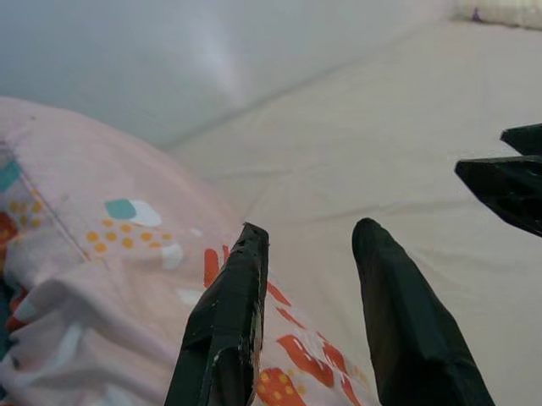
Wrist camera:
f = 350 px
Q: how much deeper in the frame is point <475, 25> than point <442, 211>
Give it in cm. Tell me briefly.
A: Point <475, 25> is 46.8 centimetres farther back.
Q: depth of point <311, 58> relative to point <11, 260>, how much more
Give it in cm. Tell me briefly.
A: I'd say 65.3 centimetres.
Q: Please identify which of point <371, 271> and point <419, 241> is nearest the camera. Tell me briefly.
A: Point <371, 271> is nearer the lens.
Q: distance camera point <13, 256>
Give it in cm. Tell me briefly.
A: Estimated at 23.8 centimetres.
